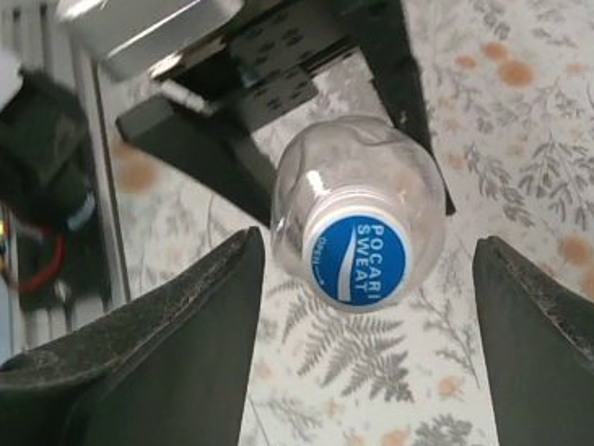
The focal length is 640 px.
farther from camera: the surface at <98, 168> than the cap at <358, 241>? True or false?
True.
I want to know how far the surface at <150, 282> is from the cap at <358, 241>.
It's about 426 millimeters.
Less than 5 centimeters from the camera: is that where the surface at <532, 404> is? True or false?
False.
